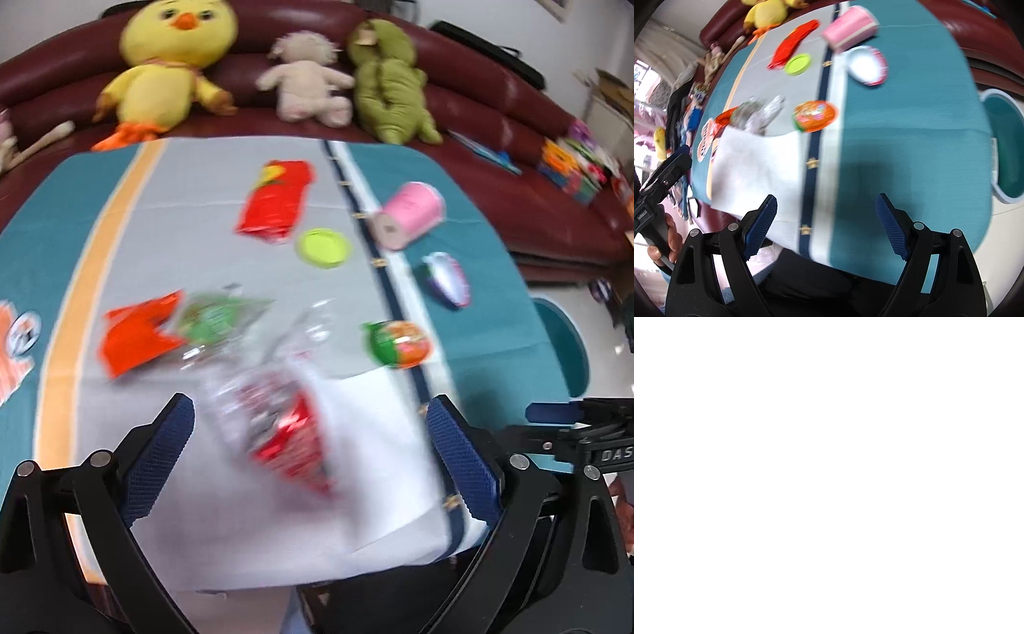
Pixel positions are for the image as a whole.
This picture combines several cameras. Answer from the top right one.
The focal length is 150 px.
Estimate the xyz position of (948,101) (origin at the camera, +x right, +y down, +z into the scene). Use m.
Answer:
(0.155, -0.070, 0.133)

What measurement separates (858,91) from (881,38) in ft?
0.443

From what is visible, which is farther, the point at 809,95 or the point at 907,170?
the point at 809,95

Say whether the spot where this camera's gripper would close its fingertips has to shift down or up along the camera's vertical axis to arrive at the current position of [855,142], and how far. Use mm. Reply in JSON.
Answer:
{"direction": "up", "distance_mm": 55}

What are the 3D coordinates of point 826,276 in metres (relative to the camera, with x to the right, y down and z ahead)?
(0.000, 0.197, 0.192)

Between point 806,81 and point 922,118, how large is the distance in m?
0.196

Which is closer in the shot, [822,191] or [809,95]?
[822,191]

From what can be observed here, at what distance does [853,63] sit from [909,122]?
10.9cm

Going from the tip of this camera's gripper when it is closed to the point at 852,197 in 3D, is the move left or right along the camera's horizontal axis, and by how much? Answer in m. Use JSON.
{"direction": "right", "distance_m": 0.029}

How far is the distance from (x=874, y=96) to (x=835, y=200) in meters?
0.143

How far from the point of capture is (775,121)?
0.819 ft

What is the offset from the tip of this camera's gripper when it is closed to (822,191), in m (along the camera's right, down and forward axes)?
(-0.005, 0.006, 0.055)

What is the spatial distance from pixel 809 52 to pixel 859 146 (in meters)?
0.238

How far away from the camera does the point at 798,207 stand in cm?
19.5

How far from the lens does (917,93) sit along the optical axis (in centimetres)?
15.5

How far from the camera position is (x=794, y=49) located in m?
0.283

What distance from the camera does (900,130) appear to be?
15.8cm

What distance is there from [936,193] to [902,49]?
0.721 feet

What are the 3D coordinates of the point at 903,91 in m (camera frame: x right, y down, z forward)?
(0.100, -0.086, 0.164)

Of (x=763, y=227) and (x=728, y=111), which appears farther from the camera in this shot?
(x=728, y=111)

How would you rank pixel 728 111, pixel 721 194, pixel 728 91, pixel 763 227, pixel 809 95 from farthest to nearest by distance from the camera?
1. pixel 728 91
2. pixel 728 111
3. pixel 809 95
4. pixel 721 194
5. pixel 763 227

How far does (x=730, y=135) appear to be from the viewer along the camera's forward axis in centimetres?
19.8

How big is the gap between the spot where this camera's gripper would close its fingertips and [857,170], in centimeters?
5.9

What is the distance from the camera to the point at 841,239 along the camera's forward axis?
161 mm

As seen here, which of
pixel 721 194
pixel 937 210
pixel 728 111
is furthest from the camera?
pixel 728 111

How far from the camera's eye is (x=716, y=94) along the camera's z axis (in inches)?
18.97

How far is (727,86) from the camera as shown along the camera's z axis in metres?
0.433
